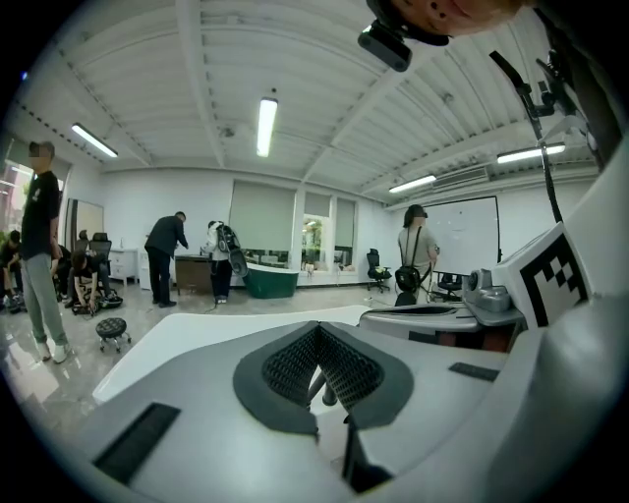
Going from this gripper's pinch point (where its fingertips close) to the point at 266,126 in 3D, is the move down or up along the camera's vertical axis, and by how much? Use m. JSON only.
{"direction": "up", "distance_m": 1.648}

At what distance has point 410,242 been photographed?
147.1 cm

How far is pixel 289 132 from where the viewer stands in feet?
6.765

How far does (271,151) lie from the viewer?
2.623 metres

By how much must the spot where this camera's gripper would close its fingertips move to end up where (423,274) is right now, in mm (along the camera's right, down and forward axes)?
(1125, 210, 1277)

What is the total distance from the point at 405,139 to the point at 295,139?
190.0cm

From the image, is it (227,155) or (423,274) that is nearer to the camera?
(423,274)

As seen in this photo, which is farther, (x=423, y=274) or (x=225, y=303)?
(x=225, y=303)

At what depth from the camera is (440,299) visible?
291.0 centimetres

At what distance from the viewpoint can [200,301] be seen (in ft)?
7.111

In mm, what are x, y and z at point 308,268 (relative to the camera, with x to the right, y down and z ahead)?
(-237, 486, 3840)

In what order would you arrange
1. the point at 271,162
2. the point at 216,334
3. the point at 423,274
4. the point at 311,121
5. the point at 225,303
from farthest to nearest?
the point at 271,162 > the point at 225,303 > the point at 311,121 > the point at 423,274 > the point at 216,334

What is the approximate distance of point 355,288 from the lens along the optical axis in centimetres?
407.1

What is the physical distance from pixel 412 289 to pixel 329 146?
2361 millimetres

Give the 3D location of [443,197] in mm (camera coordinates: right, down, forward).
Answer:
(3304, -1366, 3078)

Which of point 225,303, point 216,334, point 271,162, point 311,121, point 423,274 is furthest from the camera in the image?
point 271,162

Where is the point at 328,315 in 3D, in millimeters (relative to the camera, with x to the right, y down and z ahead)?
(87, 495, 1060)

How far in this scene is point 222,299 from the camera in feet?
7.478

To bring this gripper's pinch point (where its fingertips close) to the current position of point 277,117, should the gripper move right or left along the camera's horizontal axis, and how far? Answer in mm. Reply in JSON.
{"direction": "left", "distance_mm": 591}

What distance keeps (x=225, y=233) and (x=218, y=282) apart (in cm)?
86.5

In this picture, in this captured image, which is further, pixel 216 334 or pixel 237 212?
pixel 237 212

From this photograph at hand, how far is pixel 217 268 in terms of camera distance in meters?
2.200

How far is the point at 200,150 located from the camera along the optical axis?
226.1cm

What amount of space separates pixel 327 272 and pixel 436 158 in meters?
3.586

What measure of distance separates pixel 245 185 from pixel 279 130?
5.678 feet

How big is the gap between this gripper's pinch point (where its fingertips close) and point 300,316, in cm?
99.1

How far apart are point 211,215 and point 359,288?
13.922 ft
